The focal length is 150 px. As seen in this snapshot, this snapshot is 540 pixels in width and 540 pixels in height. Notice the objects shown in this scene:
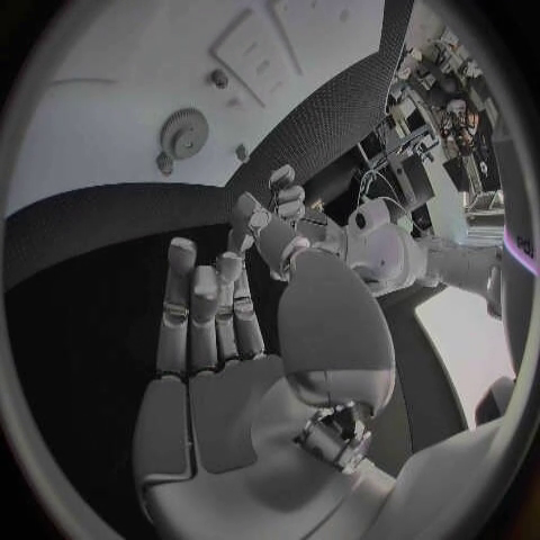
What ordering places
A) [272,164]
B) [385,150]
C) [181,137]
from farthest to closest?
[385,150] > [272,164] > [181,137]

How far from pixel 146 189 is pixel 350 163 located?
1.426 metres

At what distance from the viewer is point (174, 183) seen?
21.6cm

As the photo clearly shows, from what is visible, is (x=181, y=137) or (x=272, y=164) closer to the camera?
(x=181, y=137)

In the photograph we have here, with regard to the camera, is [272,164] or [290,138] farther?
[272,164]

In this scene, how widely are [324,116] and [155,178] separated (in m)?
0.344

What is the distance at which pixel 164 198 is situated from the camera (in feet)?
0.747

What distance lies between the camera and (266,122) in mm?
208

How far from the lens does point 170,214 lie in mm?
279

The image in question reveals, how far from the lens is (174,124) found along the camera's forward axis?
12.0 centimetres

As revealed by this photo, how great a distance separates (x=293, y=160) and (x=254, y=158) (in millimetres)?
150

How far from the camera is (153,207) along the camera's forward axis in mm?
224

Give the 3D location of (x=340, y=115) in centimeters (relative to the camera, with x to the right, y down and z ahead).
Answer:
(18.1, -29.9, 26.7)

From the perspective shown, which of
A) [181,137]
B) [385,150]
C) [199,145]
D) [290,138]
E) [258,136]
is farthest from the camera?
[385,150]

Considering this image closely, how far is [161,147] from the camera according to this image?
0.140m

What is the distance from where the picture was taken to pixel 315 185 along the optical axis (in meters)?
1.255

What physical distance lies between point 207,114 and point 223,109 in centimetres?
2.1

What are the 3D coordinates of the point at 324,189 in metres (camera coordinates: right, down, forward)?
(0.533, -0.579, 1.236)

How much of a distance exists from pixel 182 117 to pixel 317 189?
1.355m

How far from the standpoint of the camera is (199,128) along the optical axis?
0.462 feet

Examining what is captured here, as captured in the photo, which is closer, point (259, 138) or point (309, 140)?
point (259, 138)

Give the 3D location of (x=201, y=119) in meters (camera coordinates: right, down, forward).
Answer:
(-0.075, -0.142, 0.136)

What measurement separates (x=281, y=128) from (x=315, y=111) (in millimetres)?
79
